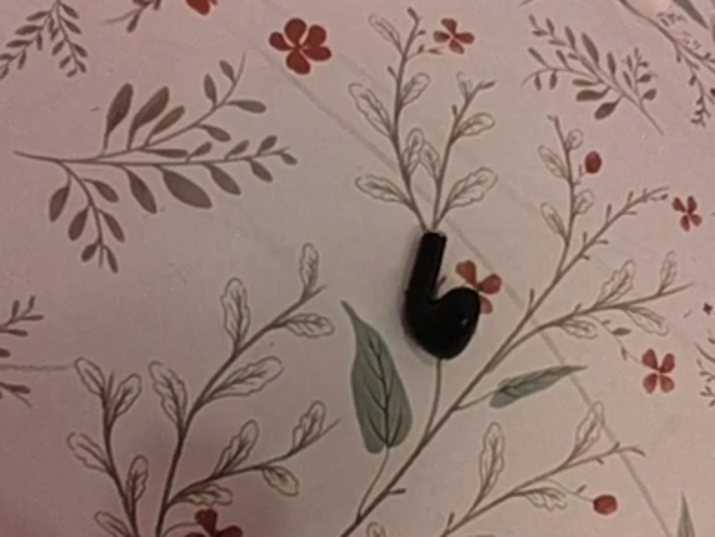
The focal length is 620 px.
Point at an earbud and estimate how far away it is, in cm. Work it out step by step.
Location: (443, 324)
Edges: (407, 287), (480, 305)
Span in the image = sqrt((480 - 407)^2 + (305 - 287)^2) = 75 px
True span: about 1.8 cm
Depth = focal length * true span / span in the image = 620 * 1.8 / 75 = 14.9 cm
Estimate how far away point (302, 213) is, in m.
0.146
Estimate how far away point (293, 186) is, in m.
0.146
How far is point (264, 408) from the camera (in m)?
0.135
